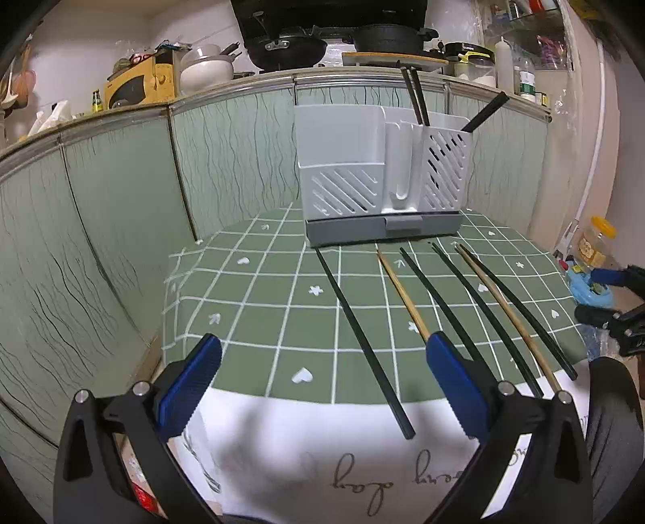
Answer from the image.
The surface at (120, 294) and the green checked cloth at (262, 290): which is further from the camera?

The surface at (120, 294).

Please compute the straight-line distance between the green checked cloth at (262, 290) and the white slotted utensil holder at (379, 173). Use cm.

19.6cm.

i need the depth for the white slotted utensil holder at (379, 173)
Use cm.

28.5cm.

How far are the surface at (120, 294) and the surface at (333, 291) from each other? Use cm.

61.9cm.

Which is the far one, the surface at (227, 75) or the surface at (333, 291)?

The surface at (227, 75).

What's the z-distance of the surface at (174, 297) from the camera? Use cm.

27.1cm.

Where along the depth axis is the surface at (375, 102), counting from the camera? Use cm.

58.4cm.

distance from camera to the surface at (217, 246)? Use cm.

34.1cm.

